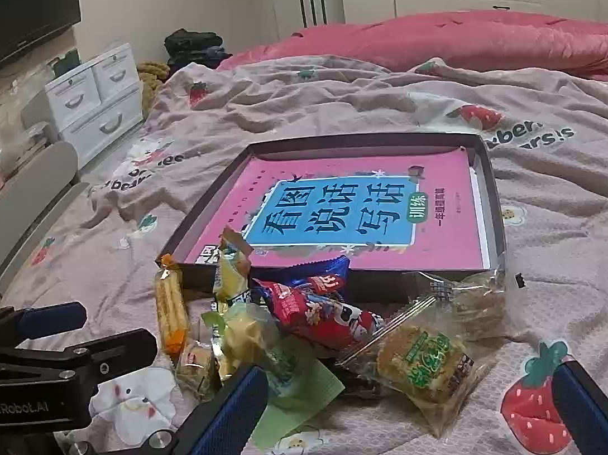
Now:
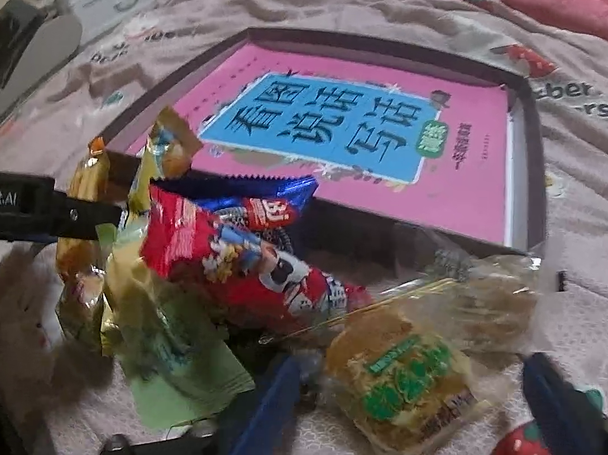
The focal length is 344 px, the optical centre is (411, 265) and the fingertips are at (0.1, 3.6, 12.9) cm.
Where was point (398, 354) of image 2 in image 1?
[419, 346]
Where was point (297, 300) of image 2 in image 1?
[357, 329]
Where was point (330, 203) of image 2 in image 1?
[358, 270]
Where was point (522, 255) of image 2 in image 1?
[489, 271]
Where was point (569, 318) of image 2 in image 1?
[541, 305]
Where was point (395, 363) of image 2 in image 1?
[419, 352]
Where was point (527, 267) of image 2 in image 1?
[490, 277]
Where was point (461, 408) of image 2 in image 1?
[467, 369]
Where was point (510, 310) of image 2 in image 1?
[486, 307]
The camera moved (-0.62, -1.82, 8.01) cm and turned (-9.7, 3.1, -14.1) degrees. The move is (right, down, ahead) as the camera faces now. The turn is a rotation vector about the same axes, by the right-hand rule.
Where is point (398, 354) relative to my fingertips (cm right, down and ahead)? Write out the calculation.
Same point in image 1: (419, 346)
Lens distortion: small
Corrected for the turn = (419, 346) rotated by (9.7, -3.1, 14.1) degrees = (388, 284)
Shift in y = 284 - 354 = -70 px
Pixels from centre = 284 - 265 = 19 px
Depth = (focal length · move down - pixels from centre · move ahead) / shift = (344 · (-1.82) - 19 · 8.01) / (-70) = (-626.08 - 152.19) / (-70) = -778.27 / (-70) = 11.1 cm
Right of the camera = (x - centre x) · depth / focal length = (398 - 411) · 11.1 / 344 = -0.4 cm
Down from the camera = (y - centre y) · depth / focal length = (354 - 265) · 11.1 / 344 = 2.9 cm
Offset = (right, down, depth) - fingertips = (-0.4, 2.9, 11.1) - (0.1, 3.6, 12.9) = (-0.5, -0.7, -1.8) cm
Would closing now pinch that exact spot? maybe
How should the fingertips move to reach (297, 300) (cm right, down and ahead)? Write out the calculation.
Same point in image 1: (357, 329)
Lens distortion: small
Corrected for the turn = (357, 329) rotated by (9.7, -3.1, 14.1) degrees = (332, 254)
Shift in y = 254 - 300 = -46 px
Pixels from centre = 254 - 265 = -11 px
Depth = (focal length · move down - pixels from centre · move ahead) / shift = (344 · (-1.82) - (-11) · 8.01) / (-46) = (-626.08 - (-88.11)) / (-46) = -537.97 / (-46) = 11.7 cm
Right of the camera ≈ -4.1 cm
Down from the camera ≈ 1.2 cm
Offset = (right, down, depth) - fingertips = (-4.1, 1.2, 11.7) - (0.1, 3.6, 12.9) = (-4.2, -2.4, -1.2) cm
Would closing now pinch that exact spot? no
